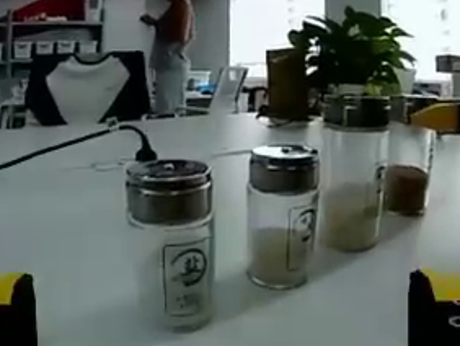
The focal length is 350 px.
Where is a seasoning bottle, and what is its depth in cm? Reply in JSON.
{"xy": [284, 170], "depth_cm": 20.0}
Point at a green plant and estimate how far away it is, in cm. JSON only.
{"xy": [356, 51], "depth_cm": 91.3}
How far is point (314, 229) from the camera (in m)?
0.21
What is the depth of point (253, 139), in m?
0.80
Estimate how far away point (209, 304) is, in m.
0.17
